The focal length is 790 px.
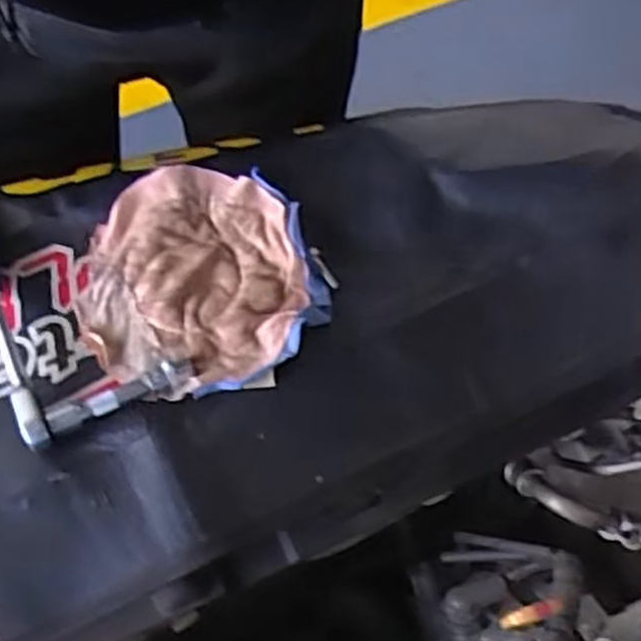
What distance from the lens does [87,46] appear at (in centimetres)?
57.8

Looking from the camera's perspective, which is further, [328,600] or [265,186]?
[328,600]

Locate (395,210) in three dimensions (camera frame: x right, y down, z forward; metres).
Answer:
(0.050, -0.072, 0.548)

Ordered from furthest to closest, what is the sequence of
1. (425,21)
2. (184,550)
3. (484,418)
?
1. (425,21)
2. (484,418)
3. (184,550)

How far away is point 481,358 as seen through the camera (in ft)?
1.694

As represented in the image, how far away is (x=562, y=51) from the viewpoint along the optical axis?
5.303 ft

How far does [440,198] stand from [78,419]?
10.89 inches

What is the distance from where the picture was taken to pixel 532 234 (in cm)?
53.4

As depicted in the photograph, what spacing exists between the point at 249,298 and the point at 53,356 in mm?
133

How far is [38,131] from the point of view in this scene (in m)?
0.734

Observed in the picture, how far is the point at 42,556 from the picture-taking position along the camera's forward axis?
1.420ft

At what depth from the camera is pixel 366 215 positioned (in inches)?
21.45

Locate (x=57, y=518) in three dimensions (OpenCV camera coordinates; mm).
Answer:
(-154, 116, 446)

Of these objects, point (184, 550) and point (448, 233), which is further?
point (448, 233)

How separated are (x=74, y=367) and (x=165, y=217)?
0.116 m

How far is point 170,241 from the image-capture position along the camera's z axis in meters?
0.532

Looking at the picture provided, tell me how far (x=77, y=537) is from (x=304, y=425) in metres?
0.153

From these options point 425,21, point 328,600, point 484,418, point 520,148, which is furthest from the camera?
point 425,21

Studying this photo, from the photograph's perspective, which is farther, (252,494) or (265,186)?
(265,186)

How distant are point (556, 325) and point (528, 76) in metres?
1.236

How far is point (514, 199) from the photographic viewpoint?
0.541 meters

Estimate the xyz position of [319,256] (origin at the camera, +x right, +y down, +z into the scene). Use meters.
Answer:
(-0.001, -0.040, 0.533)

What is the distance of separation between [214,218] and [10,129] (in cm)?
27.7
